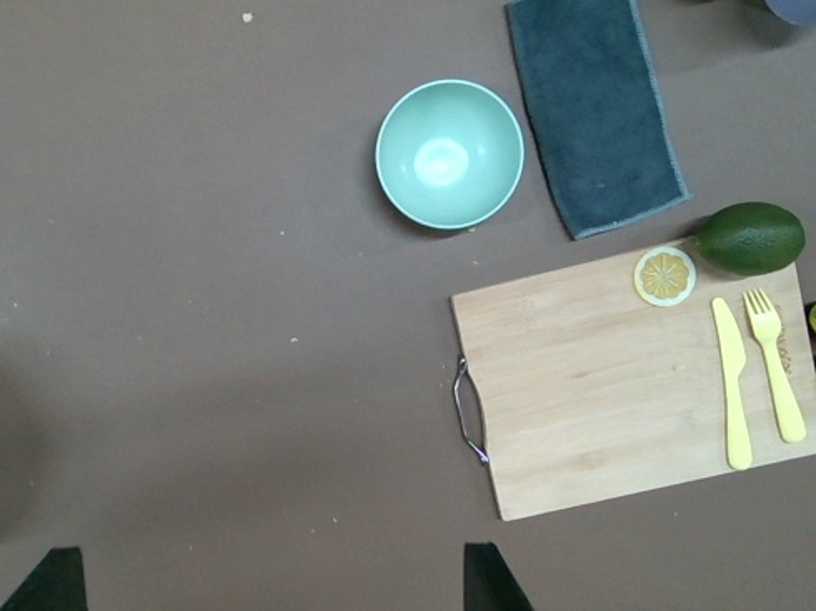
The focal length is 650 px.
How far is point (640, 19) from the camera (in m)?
0.613
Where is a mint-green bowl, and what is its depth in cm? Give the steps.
Location: (450, 152)
Edges: (397, 207), (501, 102)
Size in pixels = √((501 - 397)² + (207 - 102)²) = 148 px
Actual size ≈ 13.2 cm
Distance = focal length · actual size / size in pixels = 650 · 13.2 / 148 = 58.0 cm
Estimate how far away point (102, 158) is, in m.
0.647
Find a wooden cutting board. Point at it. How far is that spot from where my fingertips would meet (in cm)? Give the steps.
Where the fingertips would meet: pixel (275, 555), depth ≈ 16.4 cm
Wooden cutting board: pixel (598, 383), depth ≈ 63.7 cm
Forward = object depth - fingertip depth = 63.7 - 16.4 = 47.3 cm
Right of the fingertips ≈ 28.9 cm
Down from the fingertips ≈ 0.3 cm
Distance = √(forward² + right² + down²) = √(47.3² + 28.9² + 0.3²) = 55.4 cm
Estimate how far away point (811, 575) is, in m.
0.652
